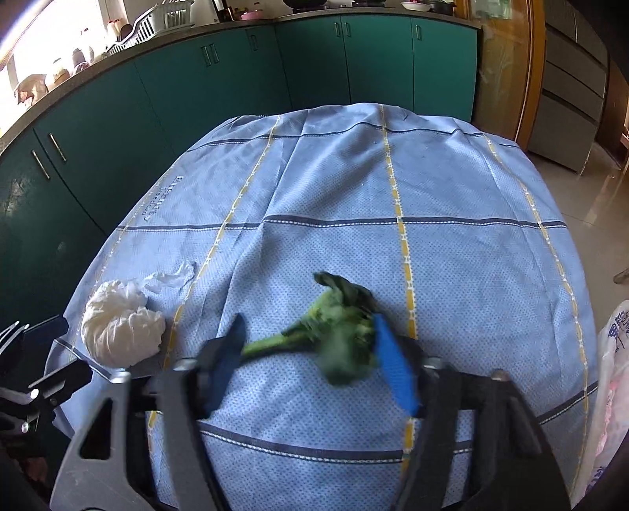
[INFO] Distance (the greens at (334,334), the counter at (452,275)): 95 mm
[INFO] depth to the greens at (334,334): 113 mm
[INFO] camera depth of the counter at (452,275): 146 mm
